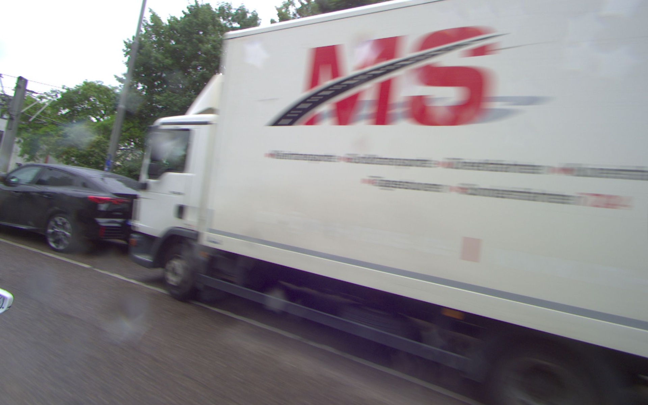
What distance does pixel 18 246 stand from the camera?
6.29m

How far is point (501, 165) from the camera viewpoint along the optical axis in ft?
8.30

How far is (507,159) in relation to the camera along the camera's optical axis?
8.28 ft

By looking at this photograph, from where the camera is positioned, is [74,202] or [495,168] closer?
[495,168]

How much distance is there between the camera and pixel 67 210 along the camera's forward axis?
6047 millimetres

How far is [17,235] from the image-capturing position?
7.19 meters

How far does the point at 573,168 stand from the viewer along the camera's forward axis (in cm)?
228

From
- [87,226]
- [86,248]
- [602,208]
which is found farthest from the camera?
[86,248]

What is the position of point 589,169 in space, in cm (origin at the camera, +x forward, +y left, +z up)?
(220, -174, 27)

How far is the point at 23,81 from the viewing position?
17.9m

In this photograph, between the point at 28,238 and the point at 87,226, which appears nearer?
the point at 87,226

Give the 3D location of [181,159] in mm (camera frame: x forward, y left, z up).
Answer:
(4547, 1970, 678)

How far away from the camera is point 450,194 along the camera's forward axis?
268 centimetres

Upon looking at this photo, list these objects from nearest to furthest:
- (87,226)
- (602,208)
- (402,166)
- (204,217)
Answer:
(602,208), (402,166), (204,217), (87,226)

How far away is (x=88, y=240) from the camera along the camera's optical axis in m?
6.09

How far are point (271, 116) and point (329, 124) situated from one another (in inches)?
29.7

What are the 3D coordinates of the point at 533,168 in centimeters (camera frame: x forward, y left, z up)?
(235, -146, 29)

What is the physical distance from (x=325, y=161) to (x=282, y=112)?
2.57 ft

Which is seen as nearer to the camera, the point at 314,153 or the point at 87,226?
the point at 314,153

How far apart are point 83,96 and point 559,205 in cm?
3811

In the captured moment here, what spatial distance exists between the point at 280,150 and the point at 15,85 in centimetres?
2226

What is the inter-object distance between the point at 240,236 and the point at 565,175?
119 inches

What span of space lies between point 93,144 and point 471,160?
29.9m
